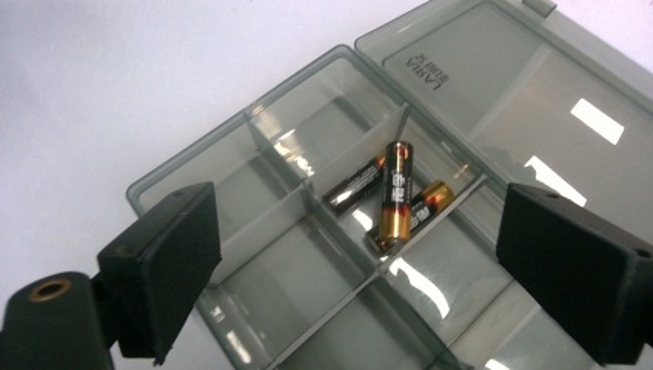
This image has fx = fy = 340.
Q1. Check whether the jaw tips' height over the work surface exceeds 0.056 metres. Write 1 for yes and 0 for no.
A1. 1

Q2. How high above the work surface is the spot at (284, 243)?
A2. 0.000 metres

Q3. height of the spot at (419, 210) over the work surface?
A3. 0.017 metres

